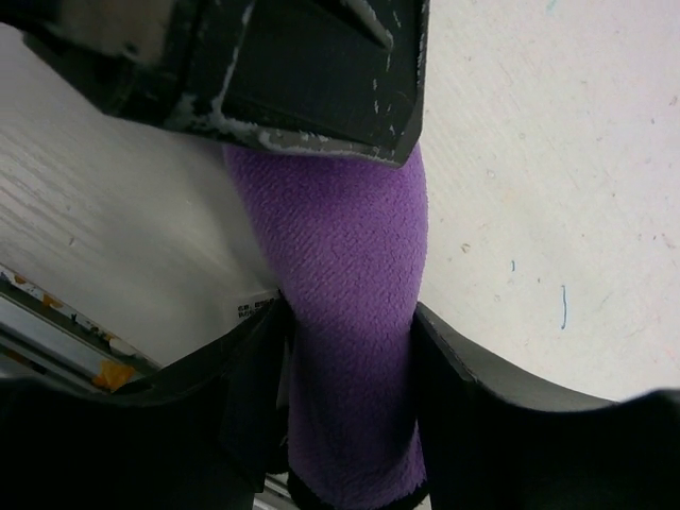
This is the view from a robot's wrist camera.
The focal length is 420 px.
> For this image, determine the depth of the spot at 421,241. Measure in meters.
0.135 m.
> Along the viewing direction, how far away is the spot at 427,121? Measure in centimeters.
17.4 cm.
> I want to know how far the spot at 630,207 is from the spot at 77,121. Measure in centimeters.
26.3 cm.
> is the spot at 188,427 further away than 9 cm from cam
No.
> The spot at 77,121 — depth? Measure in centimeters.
12.7 cm.
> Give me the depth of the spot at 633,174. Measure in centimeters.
22.8 cm.
